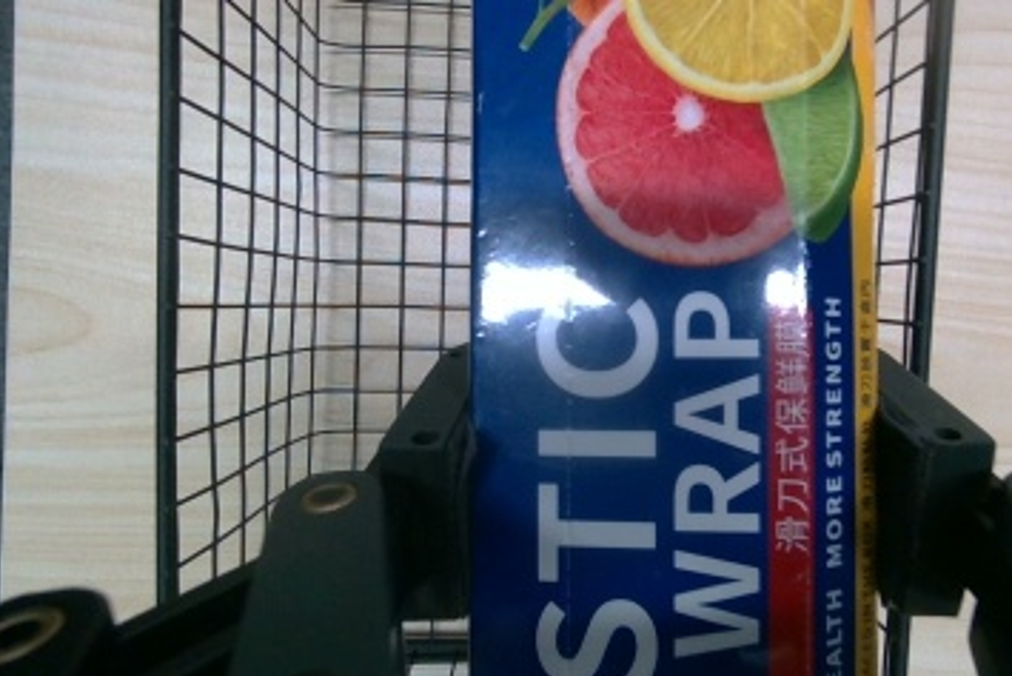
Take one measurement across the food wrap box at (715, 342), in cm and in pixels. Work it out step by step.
Real size ≈ 5.0 cm
Edge pixels: (474, 342), (873, 342)
Size in pixels = 873 - 474 = 399 px
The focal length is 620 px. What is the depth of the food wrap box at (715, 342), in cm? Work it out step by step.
Depth = focal length × real size / size in pixels = 620 × 5.0 / 399 = 7.8 cm
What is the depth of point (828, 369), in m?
0.08
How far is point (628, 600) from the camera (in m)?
0.07
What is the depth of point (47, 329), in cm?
18.6
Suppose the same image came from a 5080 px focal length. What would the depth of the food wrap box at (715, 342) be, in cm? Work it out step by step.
Depth = focal length × real size / size in pixels = 5080 × 5.0 / 399 = 63.7 cm
